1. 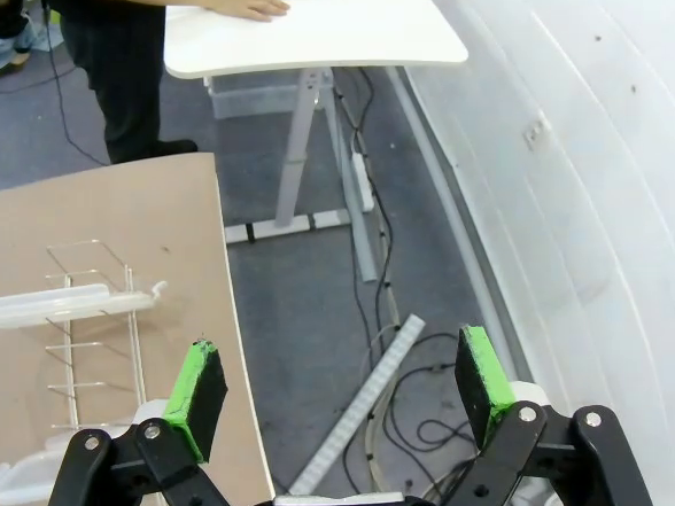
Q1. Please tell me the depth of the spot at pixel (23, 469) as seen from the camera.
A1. Roughly 33.7 cm.

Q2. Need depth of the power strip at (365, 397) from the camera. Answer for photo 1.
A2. Roughly 138.8 cm.

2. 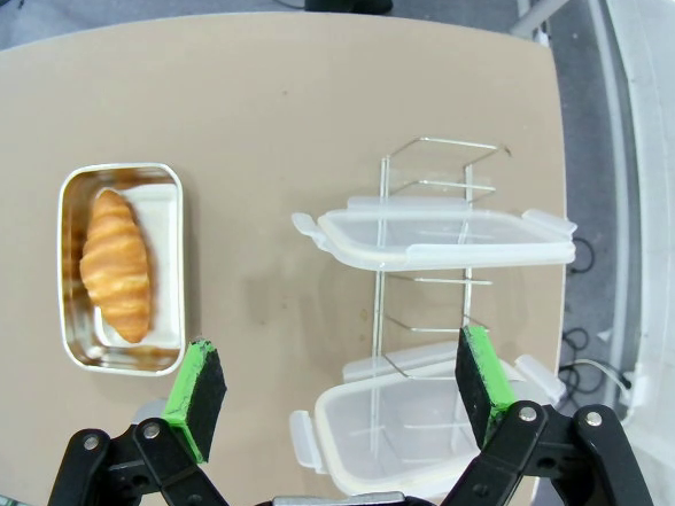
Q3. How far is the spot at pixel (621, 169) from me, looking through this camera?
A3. Roughly 143.1 cm.

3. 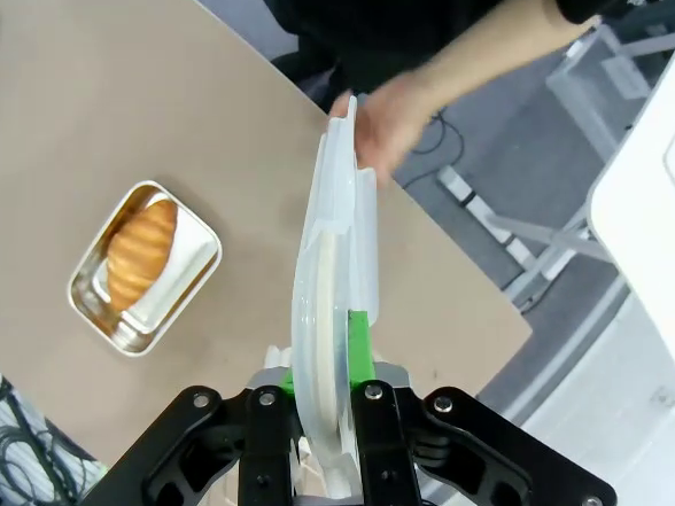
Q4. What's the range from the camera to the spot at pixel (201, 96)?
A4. Roughly 46.3 cm.

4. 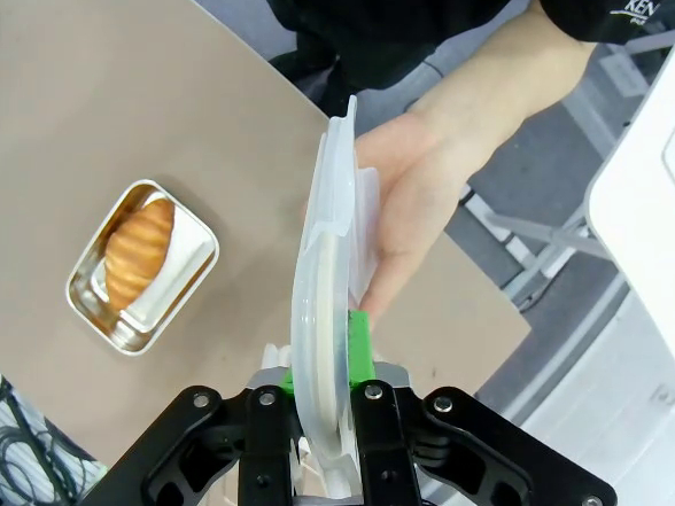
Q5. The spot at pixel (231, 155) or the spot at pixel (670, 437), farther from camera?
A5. The spot at pixel (670, 437).

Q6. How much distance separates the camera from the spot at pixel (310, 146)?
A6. Roughly 47.5 cm.

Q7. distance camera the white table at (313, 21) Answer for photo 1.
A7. Roughly 78.1 cm.

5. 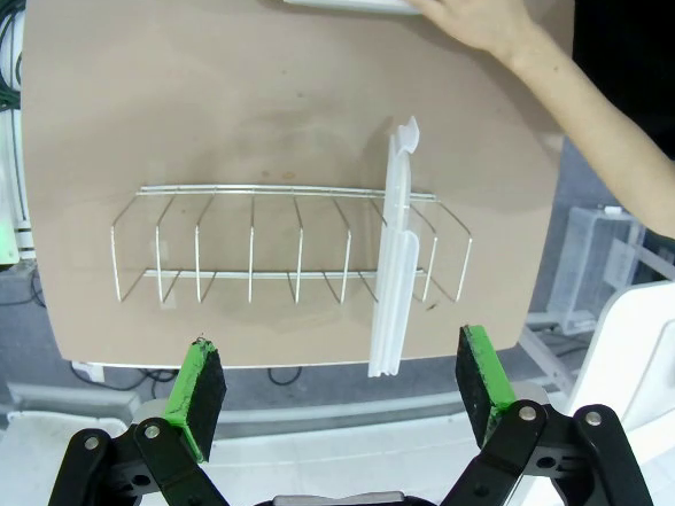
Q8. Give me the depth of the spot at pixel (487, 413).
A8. Roughly 10.0 cm.

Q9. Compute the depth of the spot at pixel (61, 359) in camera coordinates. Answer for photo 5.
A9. Roughly 145.5 cm.

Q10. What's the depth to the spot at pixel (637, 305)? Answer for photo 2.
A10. Roughly 135.8 cm.

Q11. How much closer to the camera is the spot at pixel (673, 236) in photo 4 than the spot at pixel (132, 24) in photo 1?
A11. 15.6 cm.

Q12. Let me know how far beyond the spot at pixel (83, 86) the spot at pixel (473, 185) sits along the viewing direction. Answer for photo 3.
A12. Roughly 98.1 cm.

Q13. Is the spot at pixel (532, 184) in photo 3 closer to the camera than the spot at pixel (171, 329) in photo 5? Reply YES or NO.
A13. NO.

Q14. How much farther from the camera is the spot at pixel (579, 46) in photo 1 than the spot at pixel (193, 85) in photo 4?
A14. 54.1 cm.

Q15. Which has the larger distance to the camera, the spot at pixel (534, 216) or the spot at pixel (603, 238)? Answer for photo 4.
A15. The spot at pixel (534, 216).

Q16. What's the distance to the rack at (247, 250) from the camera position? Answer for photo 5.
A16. Roughly 41.7 cm.

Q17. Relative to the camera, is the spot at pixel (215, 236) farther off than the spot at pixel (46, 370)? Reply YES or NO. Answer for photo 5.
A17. NO.

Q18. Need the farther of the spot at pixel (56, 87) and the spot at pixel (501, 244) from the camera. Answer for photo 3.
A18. The spot at pixel (501, 244).

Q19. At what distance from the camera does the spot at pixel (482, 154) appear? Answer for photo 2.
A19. Roughly 41.0 cm.

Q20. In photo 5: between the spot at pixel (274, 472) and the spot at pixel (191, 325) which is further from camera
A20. The spot at pixel (274, 472).

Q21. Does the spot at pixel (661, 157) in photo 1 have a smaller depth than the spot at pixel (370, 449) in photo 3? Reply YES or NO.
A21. NO.

